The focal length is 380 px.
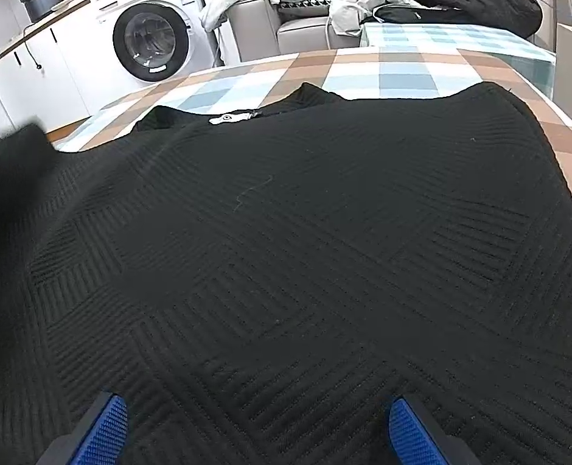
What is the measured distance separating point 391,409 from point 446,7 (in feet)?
7.256

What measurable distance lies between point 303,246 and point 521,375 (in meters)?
0.121

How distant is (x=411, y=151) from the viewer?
0.249 meters

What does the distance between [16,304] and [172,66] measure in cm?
248.4

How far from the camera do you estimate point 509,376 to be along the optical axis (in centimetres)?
11.5

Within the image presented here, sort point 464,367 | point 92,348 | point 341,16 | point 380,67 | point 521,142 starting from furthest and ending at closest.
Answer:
point 341,16
point 380,67
point 521,142
point 92,348
point 464,367

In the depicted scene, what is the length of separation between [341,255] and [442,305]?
5.5 cm

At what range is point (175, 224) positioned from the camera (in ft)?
0.778

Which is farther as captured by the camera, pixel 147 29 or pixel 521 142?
pixel 147 29

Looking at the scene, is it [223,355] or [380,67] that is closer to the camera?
[223,355]

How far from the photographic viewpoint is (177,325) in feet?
0.547

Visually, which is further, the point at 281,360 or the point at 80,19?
the point at 80,19

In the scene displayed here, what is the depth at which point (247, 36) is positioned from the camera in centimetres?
197.9

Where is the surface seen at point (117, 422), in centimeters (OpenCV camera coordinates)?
(-5.1, 5.5, 9.6)

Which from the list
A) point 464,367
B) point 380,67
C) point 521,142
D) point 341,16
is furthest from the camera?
point 341,16

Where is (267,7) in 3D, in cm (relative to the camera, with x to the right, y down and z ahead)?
(-8.0, -130.4, 190.3)

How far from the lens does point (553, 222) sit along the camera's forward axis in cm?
16.4

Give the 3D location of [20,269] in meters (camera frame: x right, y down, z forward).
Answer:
(-0.199, 0.019, 0.235)

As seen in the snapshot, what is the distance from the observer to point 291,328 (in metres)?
0.153

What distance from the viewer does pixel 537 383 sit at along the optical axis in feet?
0.357

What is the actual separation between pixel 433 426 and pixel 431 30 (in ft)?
5.795

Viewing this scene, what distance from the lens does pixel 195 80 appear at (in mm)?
641

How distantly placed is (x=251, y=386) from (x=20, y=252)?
0.779 ft
